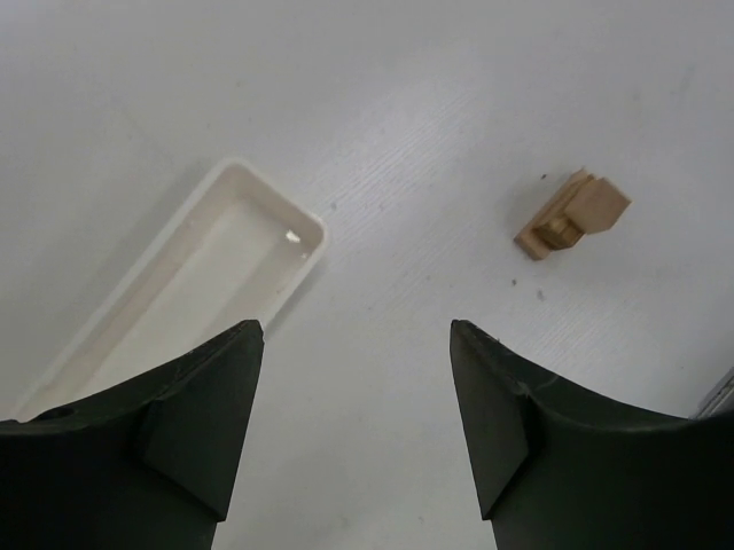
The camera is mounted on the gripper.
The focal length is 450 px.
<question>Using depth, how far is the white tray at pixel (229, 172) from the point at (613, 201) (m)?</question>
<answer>Somewhere around 0.291 m.</answer>
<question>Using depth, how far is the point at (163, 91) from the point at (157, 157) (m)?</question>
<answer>Somewhere around 0.057 m.</answer>
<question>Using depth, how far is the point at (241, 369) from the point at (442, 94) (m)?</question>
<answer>Somewhere around 0.352 m.</answer>
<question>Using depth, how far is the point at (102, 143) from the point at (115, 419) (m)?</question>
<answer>Somewhere around 0.373 m.</answer>
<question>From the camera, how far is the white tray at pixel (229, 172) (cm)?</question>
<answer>That's 32.4 cm.</answer>
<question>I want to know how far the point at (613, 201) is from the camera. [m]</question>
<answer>Around 0.345 m.</answer>
